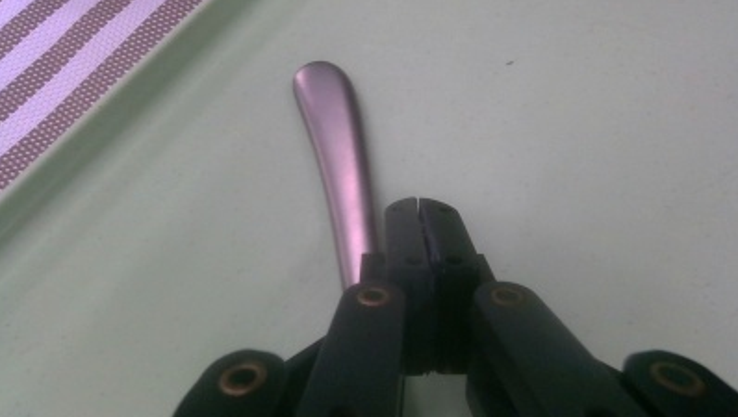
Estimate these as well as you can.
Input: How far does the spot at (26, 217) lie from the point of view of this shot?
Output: 121 millimeters or so.
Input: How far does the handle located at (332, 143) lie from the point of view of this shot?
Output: 125 millimeters or so.
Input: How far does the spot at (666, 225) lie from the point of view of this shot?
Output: 116 millimeters or so.
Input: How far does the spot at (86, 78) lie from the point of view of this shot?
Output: 145 millimeters or so.
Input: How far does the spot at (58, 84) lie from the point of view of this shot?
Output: 145 millimeters or so.
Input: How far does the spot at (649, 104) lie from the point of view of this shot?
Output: 128 millimeters or so.
